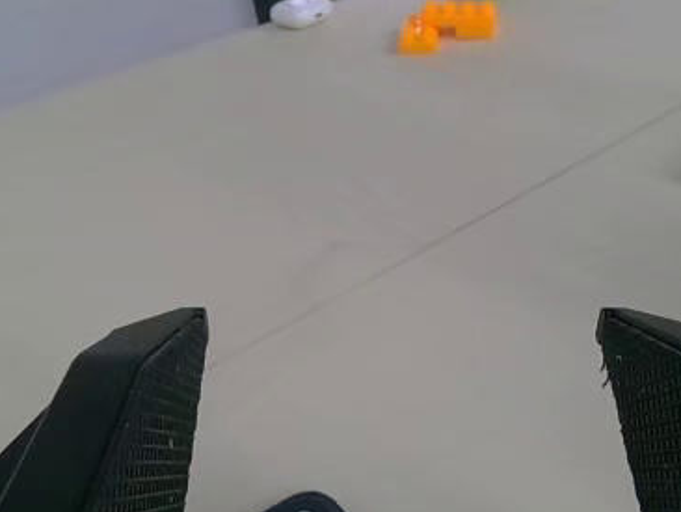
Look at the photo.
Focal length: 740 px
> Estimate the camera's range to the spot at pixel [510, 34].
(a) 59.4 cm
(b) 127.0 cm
a
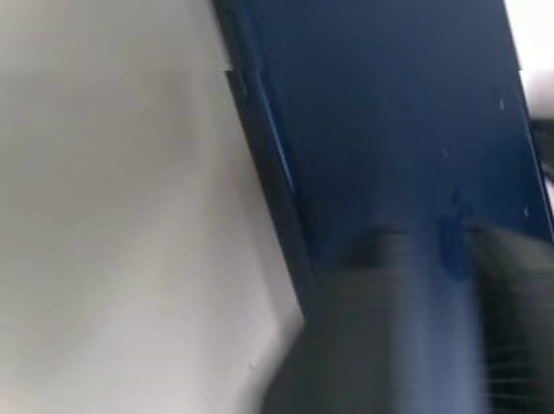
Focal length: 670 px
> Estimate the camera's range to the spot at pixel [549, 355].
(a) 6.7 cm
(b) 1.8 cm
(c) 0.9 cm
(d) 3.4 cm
a
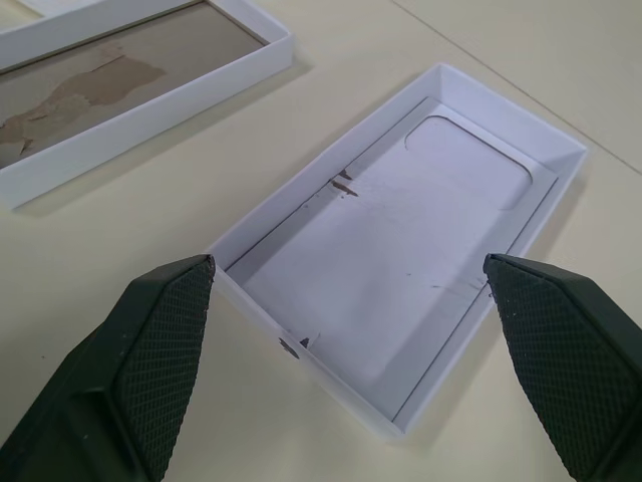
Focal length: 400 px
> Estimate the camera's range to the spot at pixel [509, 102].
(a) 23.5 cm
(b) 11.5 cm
a
